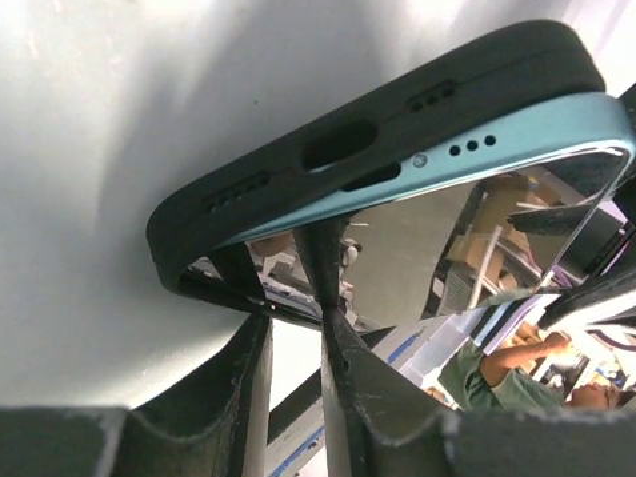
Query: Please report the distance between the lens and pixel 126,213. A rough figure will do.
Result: 3in
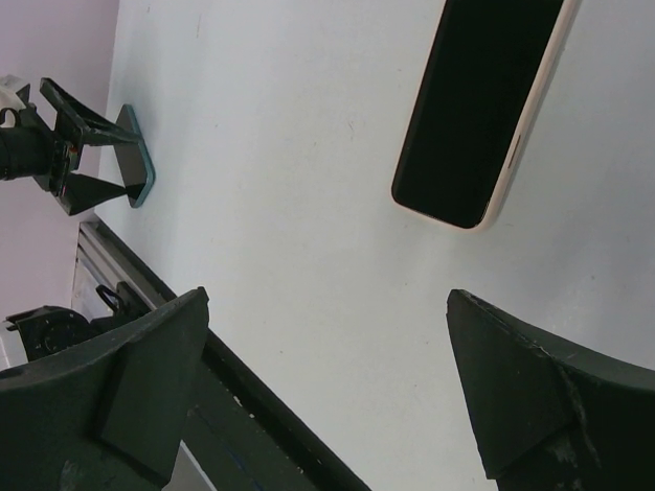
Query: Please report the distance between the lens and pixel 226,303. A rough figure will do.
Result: 17in
